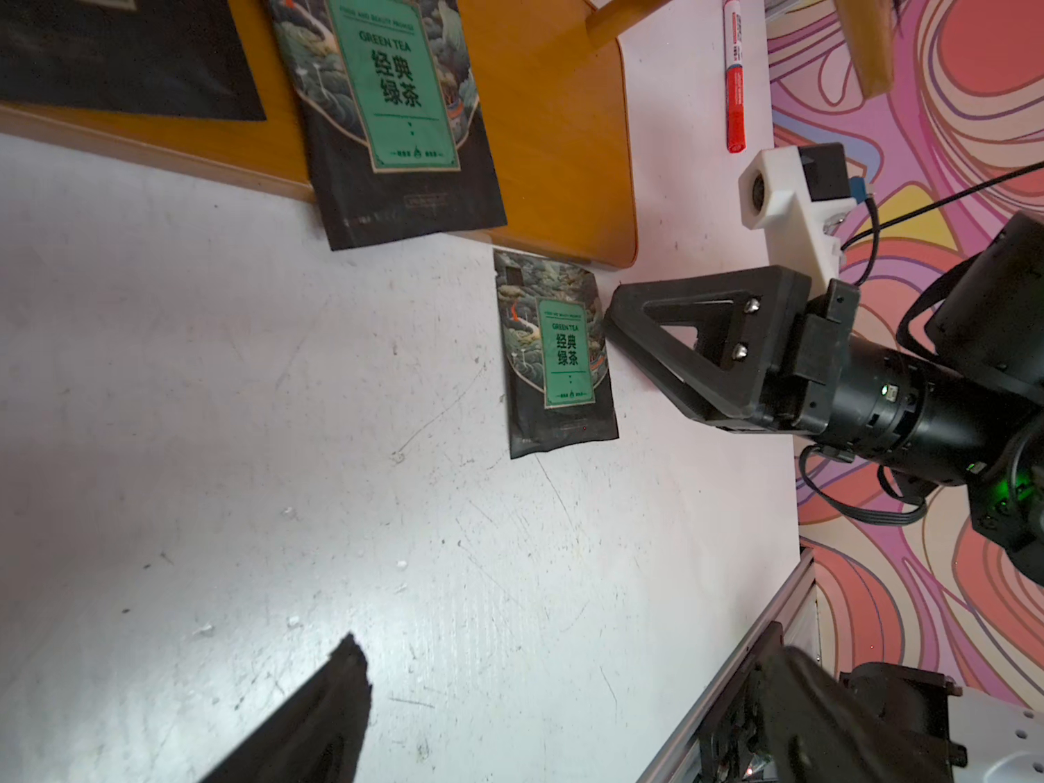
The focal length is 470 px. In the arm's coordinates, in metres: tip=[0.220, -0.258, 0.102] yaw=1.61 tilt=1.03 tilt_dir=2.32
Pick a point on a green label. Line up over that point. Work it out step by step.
Green label: at (404, 102)
Spot straight below the gripper: (347, 599)
Offset right in the picture ≈ -0.001 m
Offset up in the picture ≈ 0.154 m
Picture right, in the arm's axes = (cos(yaw), sin(yaw)) = (cos(1.61), sin(1.61)) = (-0.039, 0.999)
Picture up, in the arm's axes = (-sin(yaw), cos(yaw)) = (-0.999, -0.039)
Move = offset right * picture right + offset up * picture up = -0.001 * (-0.039, 0.999) + 0.154 * (-0.999, -0.039) = (-0.154, -0.007) m
Target = tip + move = (0.220, -0.258) + (-0.154, -0.007) = (0.066, -0.265) m
Length of the move = sqrt((-0.154)^2 + (-0.007)^2) = 0.154 m
Lined up before moving (within 0.02 m)? 0.154 >= 0.02, so no
